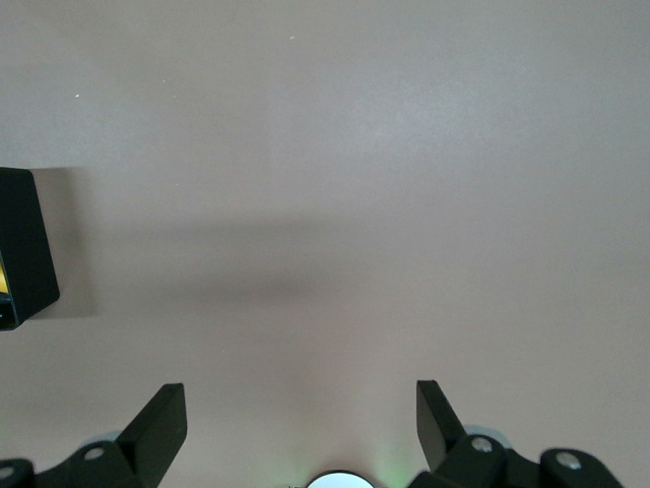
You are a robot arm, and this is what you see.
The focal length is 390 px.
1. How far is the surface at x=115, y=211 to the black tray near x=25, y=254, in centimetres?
About 13.9 cm.
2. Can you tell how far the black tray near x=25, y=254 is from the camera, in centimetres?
Maybe 58.9 cm.
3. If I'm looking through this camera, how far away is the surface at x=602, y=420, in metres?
It's about 0.669 m away.
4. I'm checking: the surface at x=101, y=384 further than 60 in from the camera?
No.
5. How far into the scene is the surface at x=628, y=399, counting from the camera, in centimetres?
I'd estimate 65.8 cm.
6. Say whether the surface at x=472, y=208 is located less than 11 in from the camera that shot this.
No.
